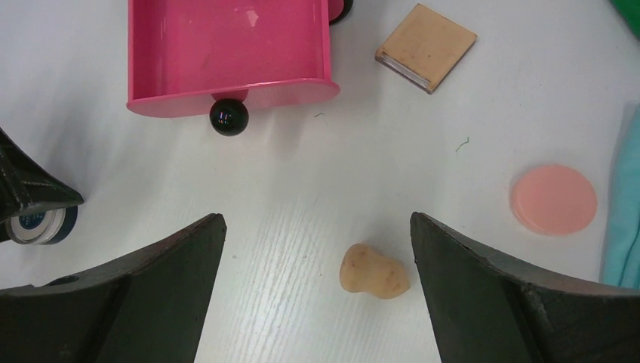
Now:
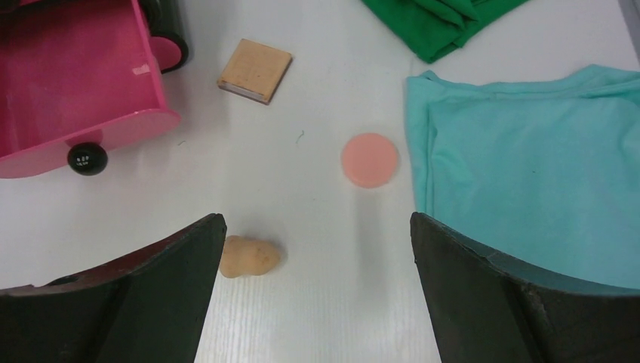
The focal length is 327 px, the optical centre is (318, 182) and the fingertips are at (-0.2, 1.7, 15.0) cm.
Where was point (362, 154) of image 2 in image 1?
[545, 189]
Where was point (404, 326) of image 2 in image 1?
out of view
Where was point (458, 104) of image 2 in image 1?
out of view
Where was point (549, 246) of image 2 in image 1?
out of view
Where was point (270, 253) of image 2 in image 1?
[402, 280]
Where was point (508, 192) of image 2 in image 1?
out of view
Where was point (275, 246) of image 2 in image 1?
[407, 272]
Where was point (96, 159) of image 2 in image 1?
[238, 120]
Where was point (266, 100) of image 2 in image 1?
[430, 89]
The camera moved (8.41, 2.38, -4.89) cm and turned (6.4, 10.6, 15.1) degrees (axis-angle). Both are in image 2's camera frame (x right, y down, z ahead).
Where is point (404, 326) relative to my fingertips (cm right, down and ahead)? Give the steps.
Same point in image 1: out of view, so can't triangulate
Depth by eye: about 29.1 cm
Right of the camera = (x - centre x) * depth / focal length = (404 - 318) * 29.1 / 327 = 7.7 cm
Down from the camera = (y - centre y) * depth / focal length = (326 - 182) * 29.1 / 327 = 12.8 cm
From the fingertips = (right, down, depth) - fingertips = (7.7, 12.8, 29.1) - (-0.2, 1.7, 15.0) = (7.9, 11.1, 14.1) cm
Between the fingers? no
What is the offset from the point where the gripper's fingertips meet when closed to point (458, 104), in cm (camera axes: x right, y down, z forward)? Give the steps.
Same point in image 1: out of view, so can't triangulate
Depth by eye: about 32.8 cm
Right of the camera = (x - centre x) * depth / focal length = (458 - 318) * 32.8 / 327 = 14.0 cm
Down from the camera = (y - centre y) * depth / focal length = (104 - 182) * 32.8 / 327 = -7.8 cm
From the fingertips = (right, down, depth) - fingertips = (14.0, -7.8, 32.8) - (-0.2, 1.7, 15.0) = (14.2, -9.5, 17.8) cm
Between the fingers? no
